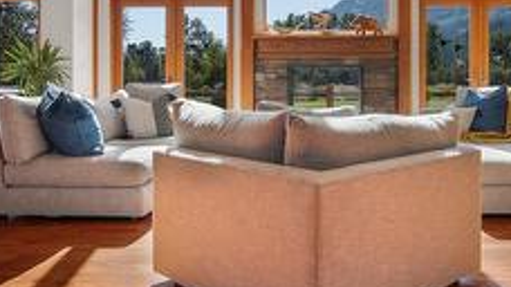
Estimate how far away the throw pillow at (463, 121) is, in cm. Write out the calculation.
Endpoints: (461, 106), (461, 138)
True size ≈ 26.7 cm
Size in the image = 138 - 106 = 32 px
Focal length ≈ 540 px
Depth = focal length * true size / size in the image = 540 * 26.7 / 32 = 450.6 cm
